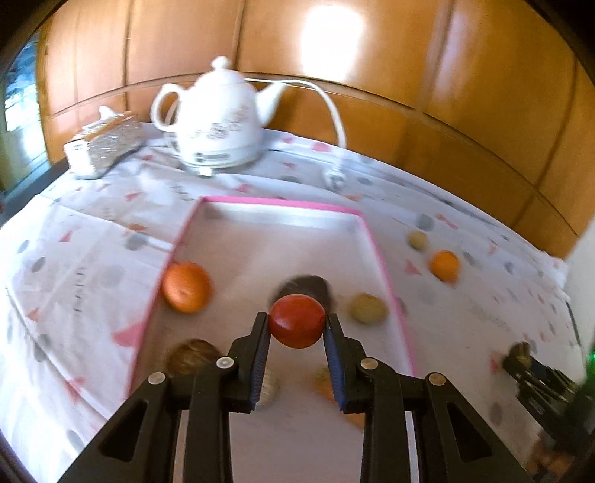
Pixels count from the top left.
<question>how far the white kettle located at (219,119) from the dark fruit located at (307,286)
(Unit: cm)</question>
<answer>27.1 cm</answer>
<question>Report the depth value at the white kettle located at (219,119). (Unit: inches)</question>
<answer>10.7 in</answer>
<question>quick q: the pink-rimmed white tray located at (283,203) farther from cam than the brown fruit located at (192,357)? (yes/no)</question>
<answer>yes</answer>
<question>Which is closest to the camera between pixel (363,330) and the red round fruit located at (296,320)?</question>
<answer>the red round fruit located at (296,320)</answer>
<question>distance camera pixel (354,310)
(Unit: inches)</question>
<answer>7.0 in</answer>
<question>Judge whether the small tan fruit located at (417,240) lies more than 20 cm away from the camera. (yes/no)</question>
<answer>yes</answer>
